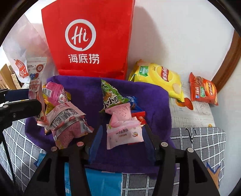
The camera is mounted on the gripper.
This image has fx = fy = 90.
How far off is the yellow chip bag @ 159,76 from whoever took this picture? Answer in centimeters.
25.7 cm
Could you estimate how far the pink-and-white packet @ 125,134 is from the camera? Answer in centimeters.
16.2 cm
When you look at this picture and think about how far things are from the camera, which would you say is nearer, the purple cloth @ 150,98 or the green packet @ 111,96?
The green packet
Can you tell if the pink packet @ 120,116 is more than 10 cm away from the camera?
Yep
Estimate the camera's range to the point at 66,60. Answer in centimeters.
21.0 cm
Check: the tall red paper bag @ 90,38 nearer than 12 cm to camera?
Nope
